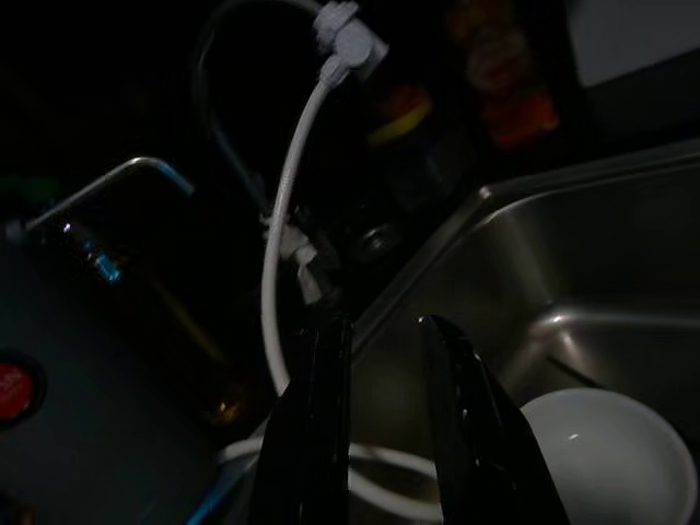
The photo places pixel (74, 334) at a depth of 29.5 cm.
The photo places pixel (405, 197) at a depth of 58.6 cm.
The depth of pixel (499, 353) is 53.6 cm.
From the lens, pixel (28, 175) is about 36.8 cm away.
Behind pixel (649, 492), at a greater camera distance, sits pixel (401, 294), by 12.8 cm.
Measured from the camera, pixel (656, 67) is 55.8 cm away.
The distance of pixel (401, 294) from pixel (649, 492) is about 26.3 cm.
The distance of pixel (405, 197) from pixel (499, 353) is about 22.7 cm.
